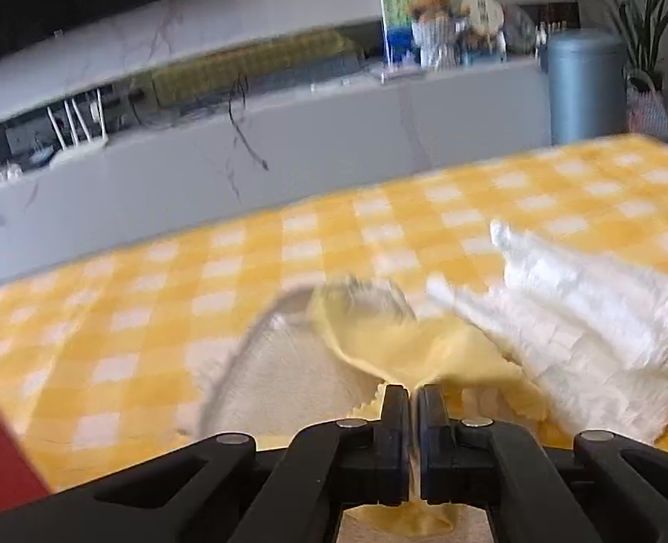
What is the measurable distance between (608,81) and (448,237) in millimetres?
1249

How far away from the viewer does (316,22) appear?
1.59 metres

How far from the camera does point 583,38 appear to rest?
51.81 inches

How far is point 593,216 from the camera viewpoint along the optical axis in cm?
36.4

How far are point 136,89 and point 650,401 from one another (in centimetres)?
171.5

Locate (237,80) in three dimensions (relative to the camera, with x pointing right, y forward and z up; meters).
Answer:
(-0.311, 1.645, 0.586)

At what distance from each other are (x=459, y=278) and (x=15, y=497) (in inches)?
10.47

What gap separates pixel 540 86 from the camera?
1.51 m

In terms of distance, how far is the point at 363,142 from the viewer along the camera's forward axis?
1.53m

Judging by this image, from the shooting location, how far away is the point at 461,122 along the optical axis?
1.54 metres

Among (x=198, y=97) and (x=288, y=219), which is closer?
(x=288, y=219)

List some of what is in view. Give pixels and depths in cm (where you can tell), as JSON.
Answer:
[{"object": "crumpled white tissue", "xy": [595, 314], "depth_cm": 21.6}, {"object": "thin yellow cloth", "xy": [395, 340]}]

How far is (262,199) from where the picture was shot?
1570mm

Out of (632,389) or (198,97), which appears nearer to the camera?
(632,389)

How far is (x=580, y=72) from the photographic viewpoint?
1.33 metres

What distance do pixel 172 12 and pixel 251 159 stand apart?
21.34 inches

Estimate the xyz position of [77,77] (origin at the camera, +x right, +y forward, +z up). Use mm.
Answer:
(-827, 1551, 599)

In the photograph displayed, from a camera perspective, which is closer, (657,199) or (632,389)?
(632,389)
